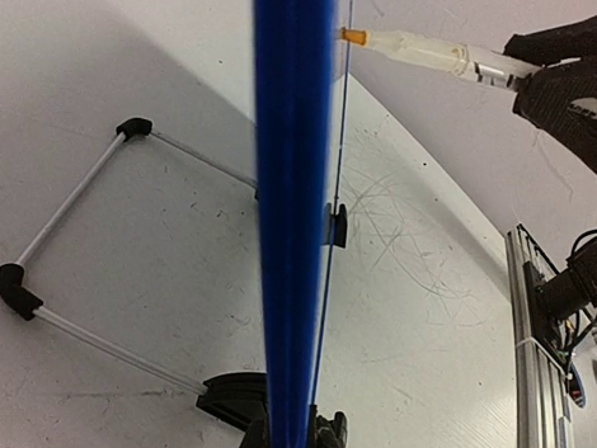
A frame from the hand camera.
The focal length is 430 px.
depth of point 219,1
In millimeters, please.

Around 513 mm.

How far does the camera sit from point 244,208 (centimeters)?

Around 29.8 cm.

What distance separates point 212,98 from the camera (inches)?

Around 14.1 in.

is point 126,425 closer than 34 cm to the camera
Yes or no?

Yes.

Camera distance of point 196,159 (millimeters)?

Around 296 mm.

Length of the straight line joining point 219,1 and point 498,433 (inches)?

Around 23.1 in.

